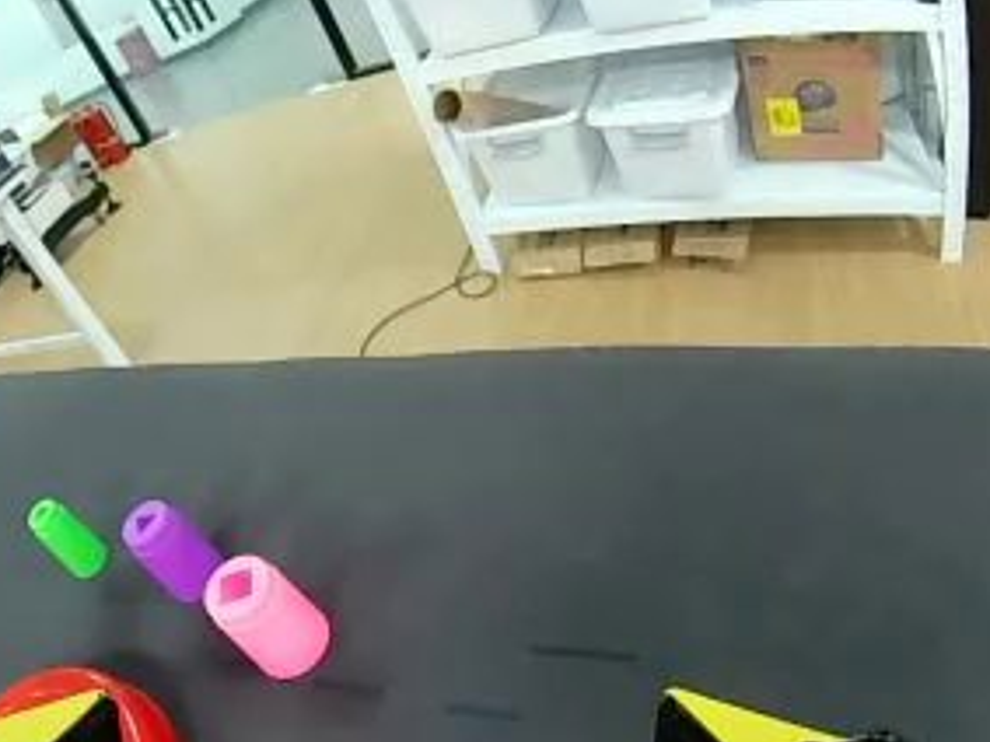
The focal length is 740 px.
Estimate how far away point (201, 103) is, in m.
3.709
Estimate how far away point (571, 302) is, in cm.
159.7
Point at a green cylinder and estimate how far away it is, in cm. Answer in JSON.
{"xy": [54, 523], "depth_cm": 41.8}
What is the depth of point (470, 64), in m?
1.330
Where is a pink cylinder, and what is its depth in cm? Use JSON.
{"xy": [257, 607], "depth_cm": 30.6}
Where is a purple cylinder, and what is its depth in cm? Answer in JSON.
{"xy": [162, 540], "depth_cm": 36.6}
